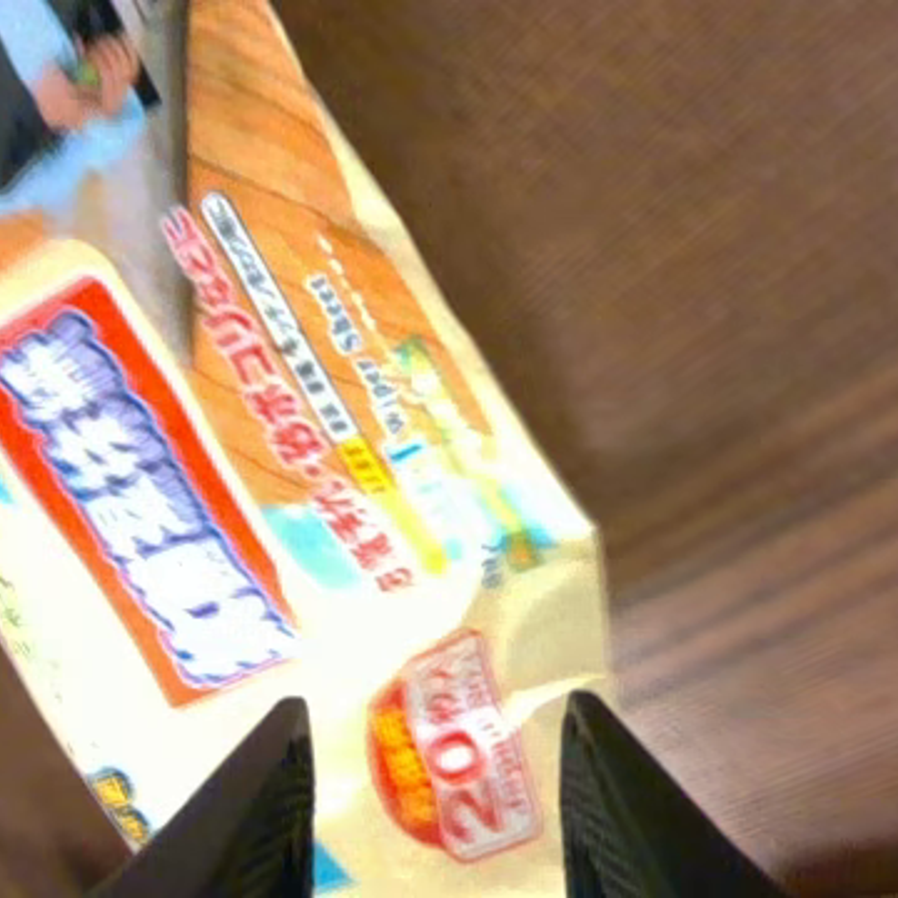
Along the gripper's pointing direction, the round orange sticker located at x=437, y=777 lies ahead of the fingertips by 0.039 m.
